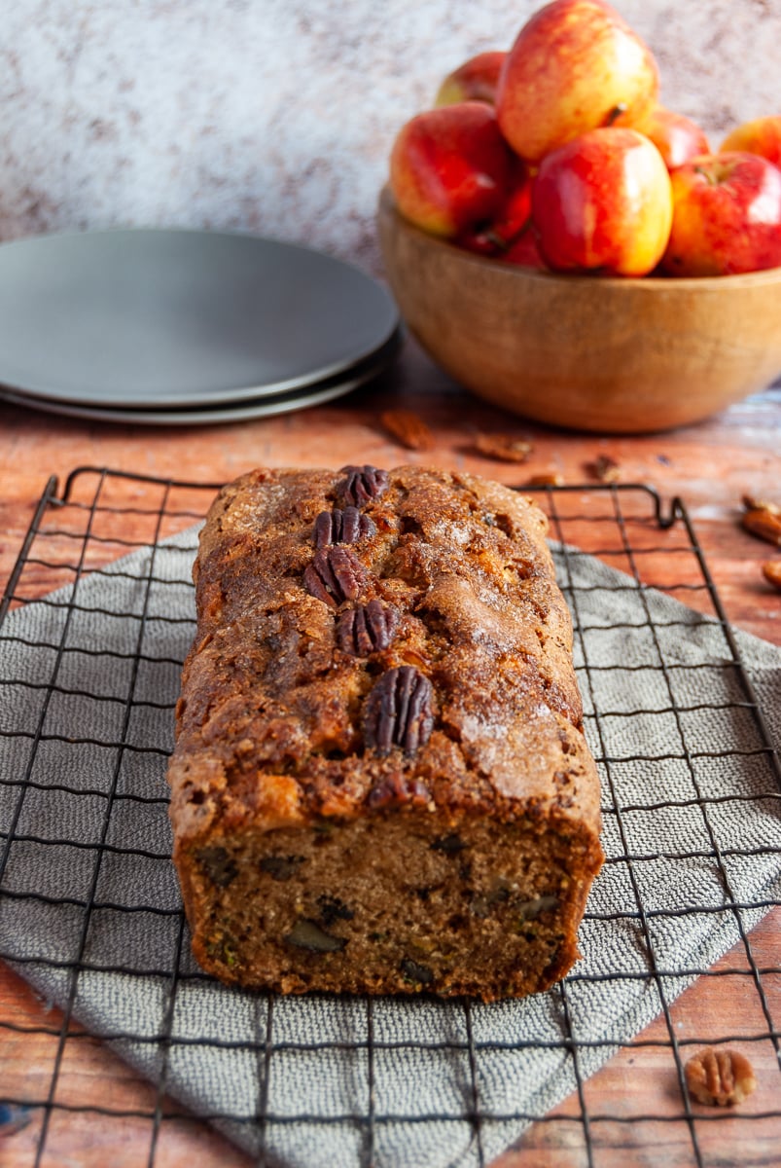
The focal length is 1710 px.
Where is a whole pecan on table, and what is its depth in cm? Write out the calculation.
Position in the image: (719, 1076)
Edges: (683, 1071), (756, 1081)
Span in pixels = √((756 − 683)² + (1081 − 1071)²) = 74 px
Actual span ≈ 2.0 cm
Distance from the camera = focal length × actual span ÷ span in pixels = 1710 × 2.0 ÷ 74 = 46.2 cm
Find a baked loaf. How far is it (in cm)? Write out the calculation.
Position in the image: (383, 742)
Edges: (350, 466), (407, 989)
Span in pixels = √((407 − 350)² + (989 − 466)²) = 526 px
Actual span ≈ 15.3 cm
Distance from the camera = focal length × actual span ÷ span in pixels = 1710 × 15.3 ÷ 526 = 49.7 cm
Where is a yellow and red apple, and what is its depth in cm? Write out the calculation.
Position in the image: (602, 204)
Edges: (586, 271), (622, 127)
Span in pixels = √((622 − 586)² + (271 − 127)²) = 148 px
Actual span ≈ 6.2 cm
Distance from the camera = focal length × actual span ÷ span in pixels = 1710 × 6.2 ÷ 148 = 71.6 cm
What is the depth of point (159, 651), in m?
0.64
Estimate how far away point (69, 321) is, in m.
0.85
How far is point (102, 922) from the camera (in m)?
0.52
